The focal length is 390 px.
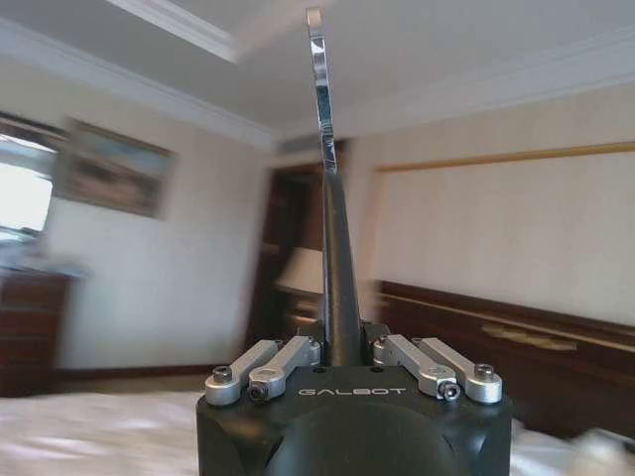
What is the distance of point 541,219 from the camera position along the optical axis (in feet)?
6.313

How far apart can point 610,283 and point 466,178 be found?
3.010 ft

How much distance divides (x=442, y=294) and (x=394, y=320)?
1.226ft

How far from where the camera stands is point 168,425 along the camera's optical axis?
1334 millimetres

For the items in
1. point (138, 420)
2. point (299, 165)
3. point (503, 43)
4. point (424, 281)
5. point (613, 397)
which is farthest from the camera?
point (299, 165)

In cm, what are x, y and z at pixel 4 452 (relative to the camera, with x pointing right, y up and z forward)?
(-83.0, -55.2, 101.8)

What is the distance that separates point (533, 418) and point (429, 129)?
69.00 inches

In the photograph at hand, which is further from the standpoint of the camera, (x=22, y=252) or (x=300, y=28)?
(x=22, y=252)

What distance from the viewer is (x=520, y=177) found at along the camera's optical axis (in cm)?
203.9

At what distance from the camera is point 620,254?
165.3cm

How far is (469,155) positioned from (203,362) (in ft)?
9.736

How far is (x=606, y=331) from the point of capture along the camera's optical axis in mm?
1616

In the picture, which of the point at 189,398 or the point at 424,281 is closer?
the point at 189,398

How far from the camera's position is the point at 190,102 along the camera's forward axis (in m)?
3.485

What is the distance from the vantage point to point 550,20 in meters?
1.795

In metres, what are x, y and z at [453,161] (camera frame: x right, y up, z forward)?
(0.809, 0.496, 2.361)

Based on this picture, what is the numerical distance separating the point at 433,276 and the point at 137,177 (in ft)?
8.185

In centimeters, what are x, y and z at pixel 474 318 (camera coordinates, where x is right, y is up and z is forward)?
(81.8, -40.3, 206.4)

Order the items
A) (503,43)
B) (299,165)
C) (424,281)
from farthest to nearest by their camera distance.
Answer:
(299,165), (424,281), (503,43)

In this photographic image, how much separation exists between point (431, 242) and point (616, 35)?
4.314ft

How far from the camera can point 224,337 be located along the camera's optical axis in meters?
3.853

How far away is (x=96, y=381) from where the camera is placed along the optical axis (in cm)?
314.1

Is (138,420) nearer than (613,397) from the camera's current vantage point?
Yes
